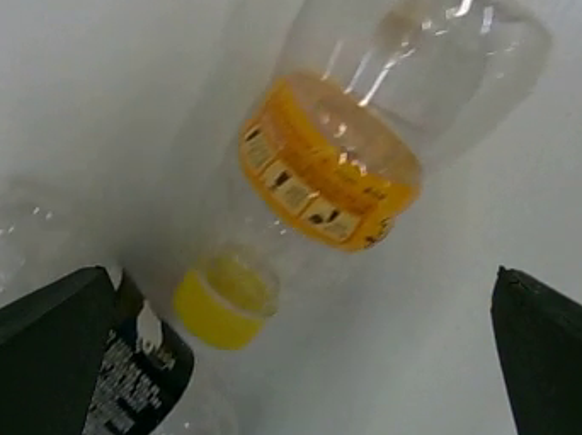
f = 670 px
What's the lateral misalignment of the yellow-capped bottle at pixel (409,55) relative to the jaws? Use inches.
right: 1.4
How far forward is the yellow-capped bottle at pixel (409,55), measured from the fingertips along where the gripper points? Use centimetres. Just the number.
10.3
